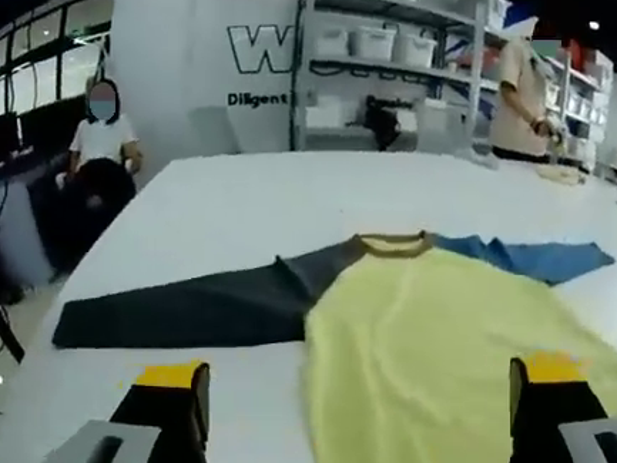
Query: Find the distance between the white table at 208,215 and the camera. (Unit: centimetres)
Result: Around 56.1 cm.
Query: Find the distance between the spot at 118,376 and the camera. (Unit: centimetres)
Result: Around 22.3 cm.
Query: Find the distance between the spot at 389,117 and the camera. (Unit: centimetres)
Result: Around 220.1 cm.
